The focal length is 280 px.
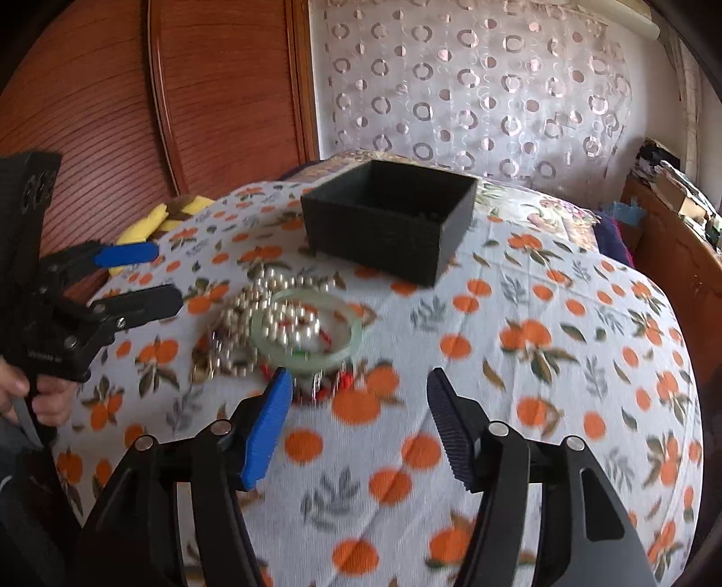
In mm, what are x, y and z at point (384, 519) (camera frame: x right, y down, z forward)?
(12, 102, 103)

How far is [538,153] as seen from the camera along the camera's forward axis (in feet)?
4.686

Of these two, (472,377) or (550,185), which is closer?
(472,377)

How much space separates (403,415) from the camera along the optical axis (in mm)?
143

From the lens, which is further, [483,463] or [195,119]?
[195,119]

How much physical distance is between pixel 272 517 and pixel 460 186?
0.310m

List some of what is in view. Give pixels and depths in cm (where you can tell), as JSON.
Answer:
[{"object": "curtain", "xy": [474, 86], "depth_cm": 132.4}, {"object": "orange-print bedspread", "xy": [542, 361], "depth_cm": 15.7}, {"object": "pale green bangle", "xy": [307, 334]}, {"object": "wardrobe", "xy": [181, 90]}, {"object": "bed cover", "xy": [519, 361], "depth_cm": 16.0}, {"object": "black box", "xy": [388, 221], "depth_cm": 19.3}]

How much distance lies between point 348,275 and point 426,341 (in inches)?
3.54

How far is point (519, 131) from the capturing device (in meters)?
1.400

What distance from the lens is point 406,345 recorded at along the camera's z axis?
178 millimetres

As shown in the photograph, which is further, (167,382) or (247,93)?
(247,93)

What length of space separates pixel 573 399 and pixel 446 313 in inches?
4.45

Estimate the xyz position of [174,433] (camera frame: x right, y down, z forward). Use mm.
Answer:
(-117, 81, 133)

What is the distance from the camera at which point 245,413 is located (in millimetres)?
82

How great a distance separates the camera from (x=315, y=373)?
15.3 cm

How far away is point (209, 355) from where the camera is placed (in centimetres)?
17.7

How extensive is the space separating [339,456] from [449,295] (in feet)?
0.467

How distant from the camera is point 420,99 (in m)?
1.558
